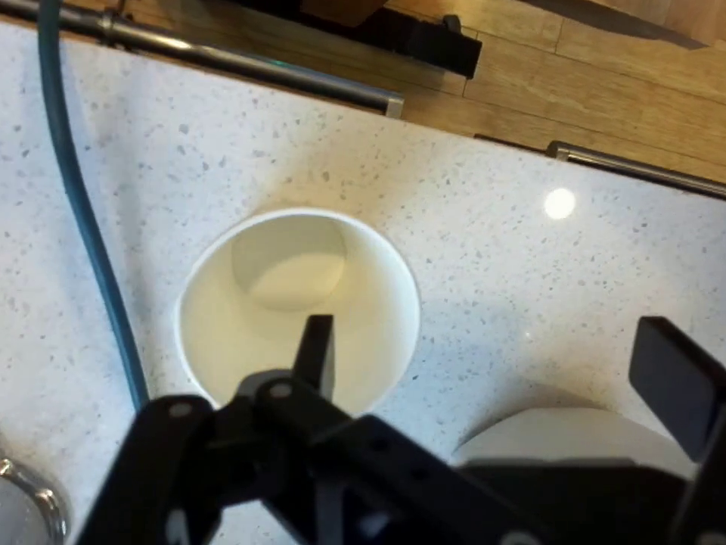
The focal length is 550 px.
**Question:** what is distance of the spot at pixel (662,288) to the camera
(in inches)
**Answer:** Maybe 14 in.

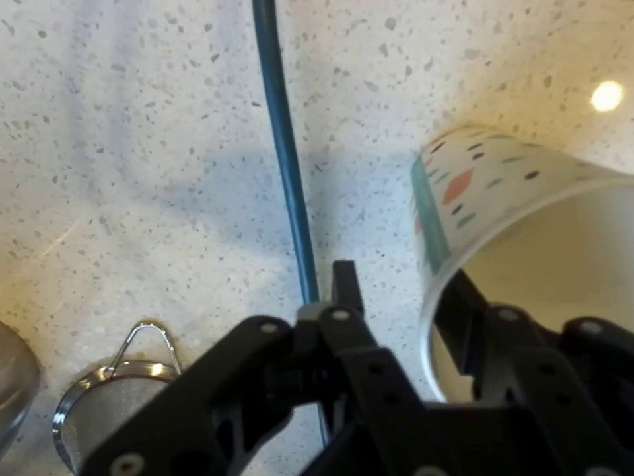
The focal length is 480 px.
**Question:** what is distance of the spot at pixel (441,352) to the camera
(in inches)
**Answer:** Maybe 6 in.

